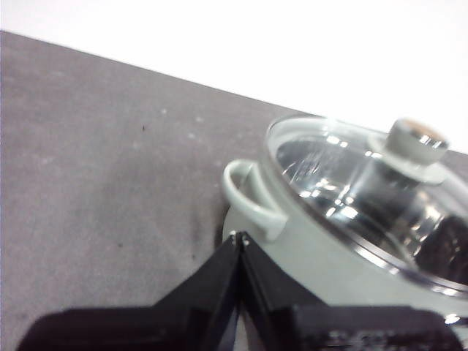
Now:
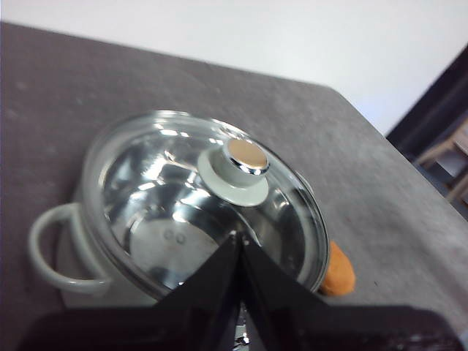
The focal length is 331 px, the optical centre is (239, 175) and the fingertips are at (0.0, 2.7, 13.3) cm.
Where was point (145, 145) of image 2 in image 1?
[308, 146]
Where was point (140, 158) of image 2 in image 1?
[302, 158]
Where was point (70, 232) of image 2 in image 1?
[250, 183]
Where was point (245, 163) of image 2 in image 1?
[424, 134]
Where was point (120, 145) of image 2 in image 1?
[288, 138]
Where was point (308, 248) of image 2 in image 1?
out of view
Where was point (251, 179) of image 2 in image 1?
[426, 154]
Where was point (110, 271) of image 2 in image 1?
[286, 208]
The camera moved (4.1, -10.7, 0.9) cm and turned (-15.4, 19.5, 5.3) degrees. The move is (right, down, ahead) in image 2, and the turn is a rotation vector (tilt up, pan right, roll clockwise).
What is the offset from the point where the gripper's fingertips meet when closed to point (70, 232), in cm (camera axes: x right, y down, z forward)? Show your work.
In image 1: (250, 183)
Lens distortion: small
Without the rotation = (250, 183) rotated by (15.4, -19.5, -5.3) degrees = (128, 94)
Shift in y = 94 - 232 = -138 px
Pixels from centre = 94 - 175 = -81 px
Depth = (focal length * move down - pixels from centre * move ahead) / shift = (331 * (-10.7) - (-81) * 0.9) / (-138) = (-3541.7 - (-72.9)) / (-138) = -3468.8 / (-138) = 25.1 cm
Right of the camera = (x - centre x) * depth / focal length = (70 - 239) * 25.1 / 331 = -12.8 cm
Down from the camera = (y - centre y) * depth / focal length = (232 - 175) * 25.1 / 331 = 4.3 cm
Offset = (right, down, depth) - fingertips = (-12.8, 4.3, 25.1) - (0.0, 2.7, 13.3) = (-12.8, 1.6, 11.8) cm
Between the fingers? no
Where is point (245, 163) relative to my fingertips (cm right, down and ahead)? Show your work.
In image 1: (424, 134)
Lens distortion: small
Without the rotation = (424, 134) rotated by (15.4, -19.5, -5.3) degrees = (295, 37)
Shift in y = 37 - 163 = -126 px
Pixels from centre = 37 - 175 = -138 px
Depth = (focal length * move down - pixels from centre * move ahead) / shift = (331 * (-10.7) - (-138) * 0.9) / (-126) = (-3541.7 - (-124.2)) / (-126) = -3417.5 / (-126) = 27.1 cm
Right of the camera = (x - centre x) * depth / focal length = (245 - 239) * 27.1 / 331 = 0.5 cm
Down from the camera = (y - centre y) * depth / focal length = (163 - 175) * 27.1 / 331 = -1.0 cm
Offset = (right, down, depth) - fingertips = (0.5, -1.0, 27.1) - (0.0, 2.7, 13.3) = (0.5, -3.7, 13.8) cm
Between the fingers? no
